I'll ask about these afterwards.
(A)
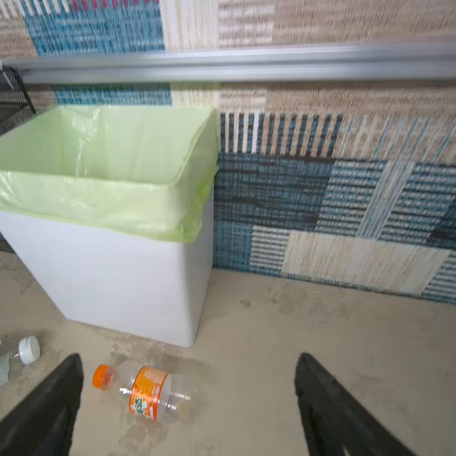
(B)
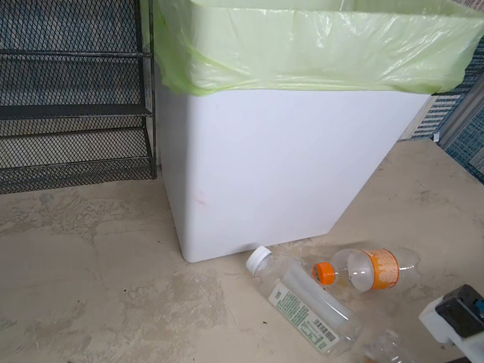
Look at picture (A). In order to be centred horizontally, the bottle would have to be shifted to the right.
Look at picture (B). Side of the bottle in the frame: right.
